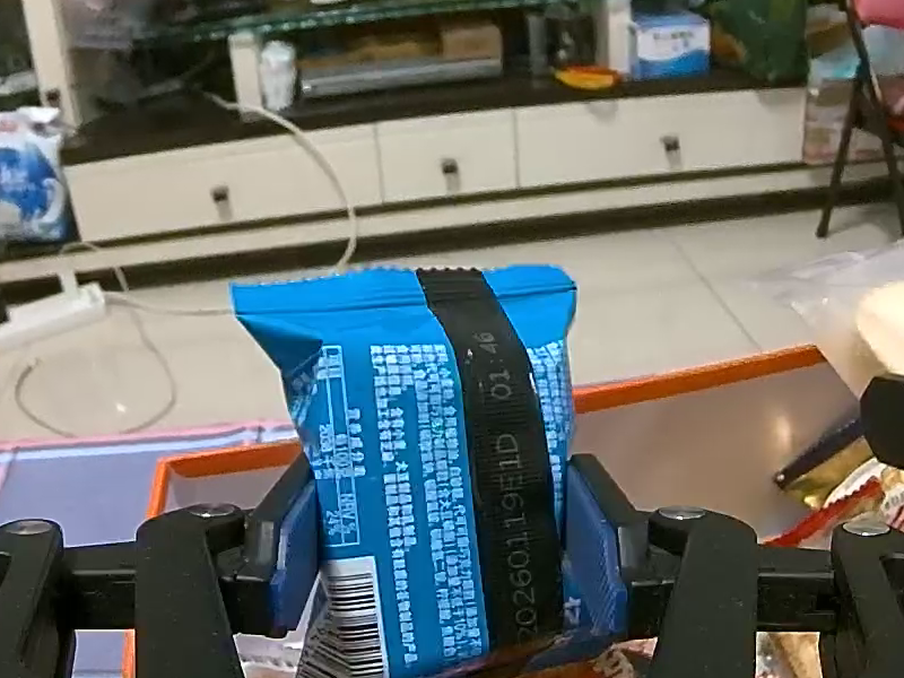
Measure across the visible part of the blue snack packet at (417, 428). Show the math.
Physical span ≈ 7.1 cm
Edges: (400, 270), (444, 669)
Span in pixels = √((444 − 400)² + (669 − 270)²) = 401 px
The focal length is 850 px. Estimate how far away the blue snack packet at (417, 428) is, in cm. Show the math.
Depth = focal length × physical span ÷ span in pixels = 850 × 7.1 ÷ 401 = 15.0 cm
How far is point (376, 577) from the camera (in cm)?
13.0
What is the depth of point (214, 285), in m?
1.50
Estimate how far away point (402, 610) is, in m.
0.13
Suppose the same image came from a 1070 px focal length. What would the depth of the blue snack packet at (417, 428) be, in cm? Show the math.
Depth = focal length × physical span ÷ span in pixels = 1070 × 7.1 ÷ 401 = 18.9 cm
